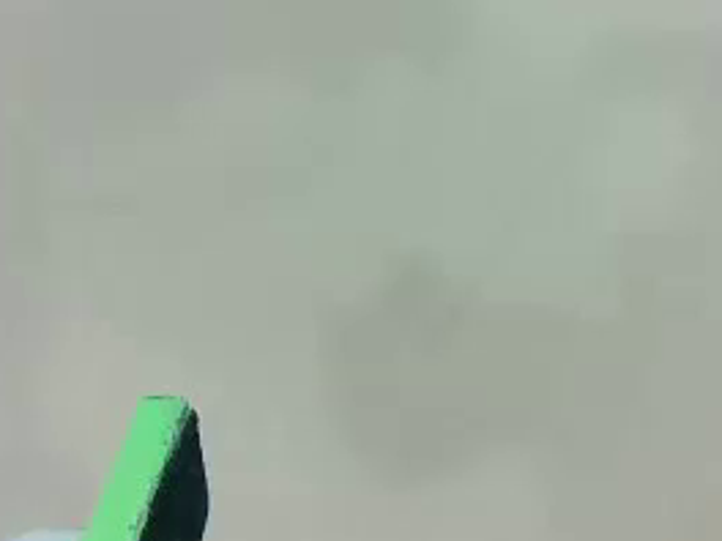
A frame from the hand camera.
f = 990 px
**Question:** Checking: how far is point x=34, y=1 from my camera right now, in centimetres? No need to be exact. Digits only.
**Answer:** 25

**Question:** Measure the straight-line distance from point x=75, y=362 to point x=34, y=1. In centimetres, please. No need to be exact. Digits only.
**Answer:** 10

**Question:** please estimate depth for point x=277, y=370
In centimetres, please. No need to be exact. Digits only.
**Answer:** 26

**Question:** What's the distance from my viewpoint to point x=518, y=39, in centimetres? No need to be exact. Digits only.
**Answer:** 27

**Question:** Camera distance of point x=441, y=356, in centimetres? No need to be exact. Digits only.
**Answer:** 26

**Question:** Say the depth of point x=605, y=534. In centimetres, please. No need to be exact. Digits only.
**Answer:** 27

**Question:** What's the distance from my viewpoint to point x=452, y=255, in centimetres? No need to be exact. Digits only.
**Answer:** 26

